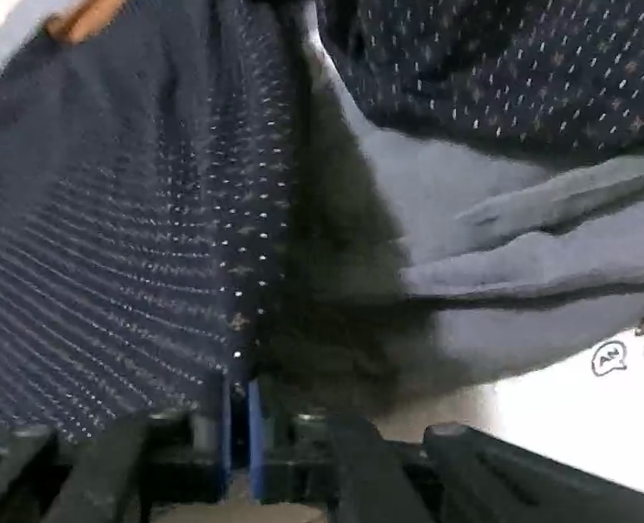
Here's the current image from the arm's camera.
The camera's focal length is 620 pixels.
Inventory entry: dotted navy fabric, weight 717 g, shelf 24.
Is the shirt at column 122, row 214 less than 50 centimetres from the camera?

yes

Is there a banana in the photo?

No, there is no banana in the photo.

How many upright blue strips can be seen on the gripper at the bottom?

There are two upright blue strips.

What's the straight distance from the shirt at column 122, row 214 over to the spot at pixel column 86, row 505? Tell me briefly.

They're about 28.9 centimetres apart.

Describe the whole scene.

Dark navy fabric with small light dots fills the left side and also shows at the top right. Between and below these areas is a plain grey cloth with folds, next to a bright white area at the lower right. Black gripper parts run along the bottom edge.

Which object has the greater depth, the spot at pixel column 488, row 191 or the spot at pixel column 311, row 450? Tell me briefly.

The spot at pixel column 488, row 191 sits farther back.

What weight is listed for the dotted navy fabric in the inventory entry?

The listed weight is 717 g.

